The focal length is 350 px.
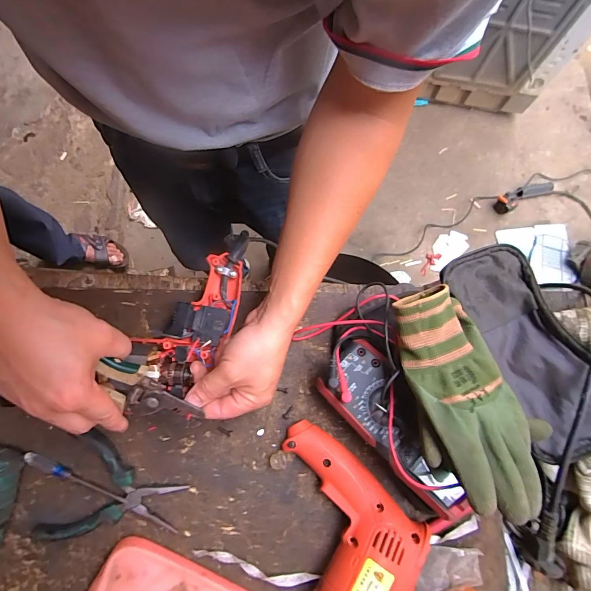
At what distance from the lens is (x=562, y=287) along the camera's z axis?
1.530 feet

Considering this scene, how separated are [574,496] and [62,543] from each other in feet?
1.810

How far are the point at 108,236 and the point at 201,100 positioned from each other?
1094 mm

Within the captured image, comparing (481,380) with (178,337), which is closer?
(481,380)

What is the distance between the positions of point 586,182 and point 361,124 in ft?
4.942

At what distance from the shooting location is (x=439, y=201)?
1368mm

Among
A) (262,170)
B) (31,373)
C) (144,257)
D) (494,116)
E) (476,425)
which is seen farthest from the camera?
(494,116)

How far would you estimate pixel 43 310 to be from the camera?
0.259 m

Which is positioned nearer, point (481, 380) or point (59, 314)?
point (59, 314)

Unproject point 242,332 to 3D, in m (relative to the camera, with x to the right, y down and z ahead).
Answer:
(-0.052, 0.036, 0.343)

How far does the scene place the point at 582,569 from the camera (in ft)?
1.133

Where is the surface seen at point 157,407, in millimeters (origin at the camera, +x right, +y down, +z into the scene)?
(-132, 107, 338)

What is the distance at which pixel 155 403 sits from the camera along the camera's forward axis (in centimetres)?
33.4

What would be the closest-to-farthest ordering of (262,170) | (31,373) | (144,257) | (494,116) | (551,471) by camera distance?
(31,373)
(551,471)
(262,170)
(144,257)
(494,116)

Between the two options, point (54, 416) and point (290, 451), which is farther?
point (290, 451)

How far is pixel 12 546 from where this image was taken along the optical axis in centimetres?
37.3

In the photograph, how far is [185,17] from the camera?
0.268 meters

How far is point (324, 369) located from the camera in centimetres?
42.1

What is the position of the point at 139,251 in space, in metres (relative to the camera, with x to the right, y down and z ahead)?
(-0.587, -0.167, 1.328)

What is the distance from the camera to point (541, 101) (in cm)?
150.4

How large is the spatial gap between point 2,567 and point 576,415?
0.613 metres

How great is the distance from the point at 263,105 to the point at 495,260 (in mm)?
322

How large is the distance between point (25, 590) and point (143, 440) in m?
0.184
